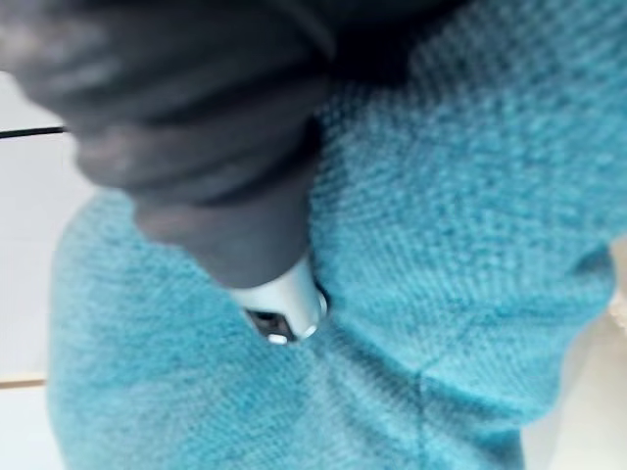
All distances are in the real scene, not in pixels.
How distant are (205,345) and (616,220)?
0.119 meters

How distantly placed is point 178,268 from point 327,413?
0.223 ft

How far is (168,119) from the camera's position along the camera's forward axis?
5.1 cm

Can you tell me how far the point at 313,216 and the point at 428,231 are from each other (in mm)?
31

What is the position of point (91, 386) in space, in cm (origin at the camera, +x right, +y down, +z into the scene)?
(-7.5, 4.9, 10.3)

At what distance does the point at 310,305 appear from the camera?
0.087 m

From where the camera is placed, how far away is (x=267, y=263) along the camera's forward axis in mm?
78

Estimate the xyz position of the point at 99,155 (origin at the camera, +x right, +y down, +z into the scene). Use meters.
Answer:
(-0.038, -0.017, 0.054)

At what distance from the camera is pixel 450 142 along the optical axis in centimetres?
6.8

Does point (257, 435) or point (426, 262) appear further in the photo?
point (257, 435)

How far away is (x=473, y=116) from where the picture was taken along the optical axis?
6.4 centimetres

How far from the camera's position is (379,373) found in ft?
0.307

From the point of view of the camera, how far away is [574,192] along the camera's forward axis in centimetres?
6.6

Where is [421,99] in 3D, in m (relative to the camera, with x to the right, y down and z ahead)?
(0.027, -0.034, 0.067)

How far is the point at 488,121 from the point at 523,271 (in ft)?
0.133

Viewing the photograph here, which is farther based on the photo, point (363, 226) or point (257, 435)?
point (257, 435)

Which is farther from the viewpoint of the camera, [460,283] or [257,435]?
[257,435]

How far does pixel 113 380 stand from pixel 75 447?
0.039 meters

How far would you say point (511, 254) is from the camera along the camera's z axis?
0.075 meters

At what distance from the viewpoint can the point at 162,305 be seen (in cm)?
9.5
